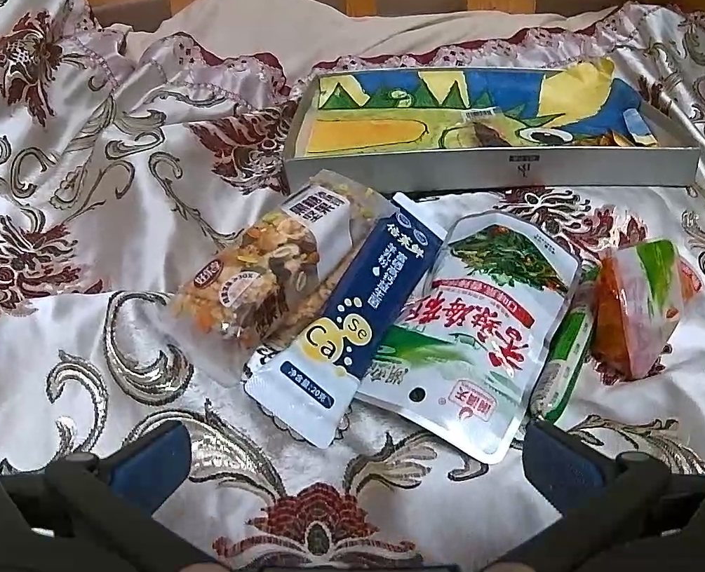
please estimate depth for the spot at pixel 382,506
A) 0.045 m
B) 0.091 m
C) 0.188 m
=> C)
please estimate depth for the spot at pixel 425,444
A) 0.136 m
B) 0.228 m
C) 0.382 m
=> B)
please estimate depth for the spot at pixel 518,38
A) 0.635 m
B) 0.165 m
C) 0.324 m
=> A)
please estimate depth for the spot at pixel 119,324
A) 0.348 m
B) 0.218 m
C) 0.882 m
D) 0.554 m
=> B)
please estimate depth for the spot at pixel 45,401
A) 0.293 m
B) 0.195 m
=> B)
